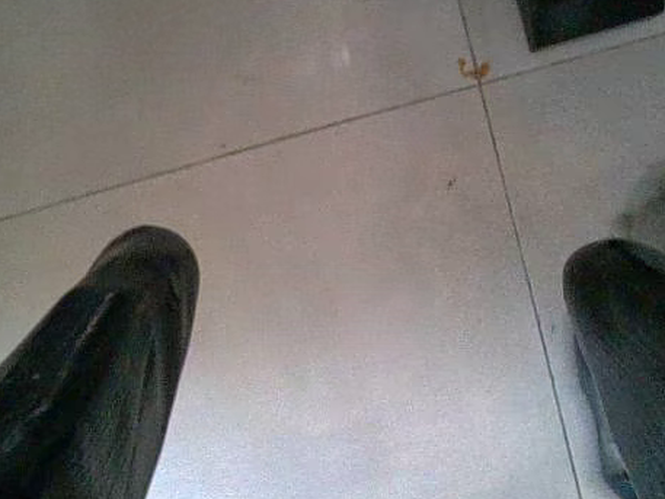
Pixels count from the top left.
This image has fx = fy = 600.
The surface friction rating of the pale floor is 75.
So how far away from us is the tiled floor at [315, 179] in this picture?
The tiled floor at [315, 179] is at a depth of 23.3 inches.
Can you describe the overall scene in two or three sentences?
The camera looks down at a pale, greyish surface crossed by thin dark lines. Two dark, rounded gripper fingers reach in from the lower left and lower right. A small orange-brown mark sits near where the lines cross, and part of a dark object shows at the top right.
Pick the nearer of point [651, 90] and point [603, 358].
Checking point [651, 90] against point [603, 358], the one with less depth is point [603, 358].
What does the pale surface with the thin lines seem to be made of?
It seems to be made of smooth tiles.
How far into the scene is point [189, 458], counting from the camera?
The range from the camera to point [189, 458] is 24.9 inches.
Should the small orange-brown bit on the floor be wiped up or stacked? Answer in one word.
Wiped
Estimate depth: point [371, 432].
The camera is separated from point [371, 432] by 23.3 inches.
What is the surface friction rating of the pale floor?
The pale floor's surface friction rating is 75.
